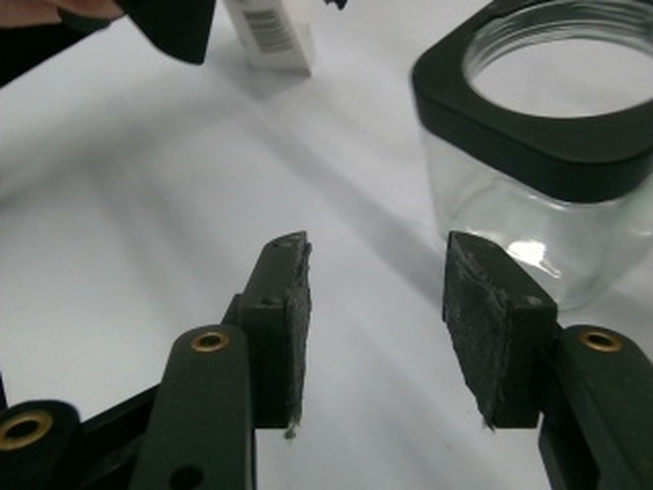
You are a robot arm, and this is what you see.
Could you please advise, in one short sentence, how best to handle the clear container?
Grip it gently but securely and keep it upright, as it looks like glass and could break.
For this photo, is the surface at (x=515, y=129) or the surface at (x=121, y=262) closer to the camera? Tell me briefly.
The surface at (x=515, y=129).
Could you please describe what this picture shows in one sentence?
A black two-fingered gripper is held open above a white surface, with a clear glass container with a black rim on the right, and part of a white box with a barcode and some dark objects near the top edge.
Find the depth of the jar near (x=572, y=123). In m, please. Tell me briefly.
Somewhere near 0.105 meters.
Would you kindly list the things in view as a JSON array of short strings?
["black gripper fingers", "clear container with a black rim", "white box with a barcode", "black object at the top left", "part of a hand", "white surface"]
